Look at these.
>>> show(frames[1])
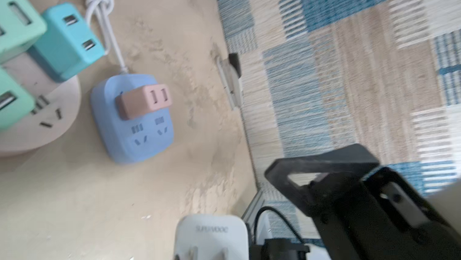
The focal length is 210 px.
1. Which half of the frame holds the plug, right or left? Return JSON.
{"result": "left"}
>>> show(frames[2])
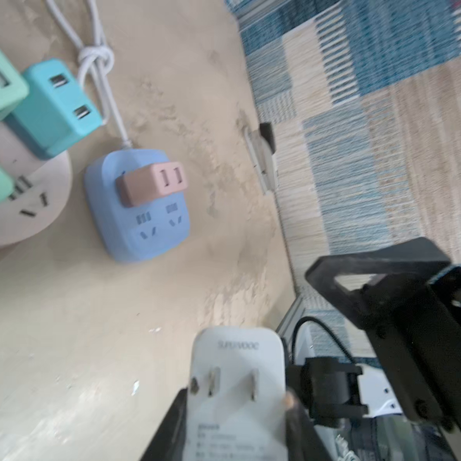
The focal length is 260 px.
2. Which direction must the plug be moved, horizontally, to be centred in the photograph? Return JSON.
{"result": "right"}
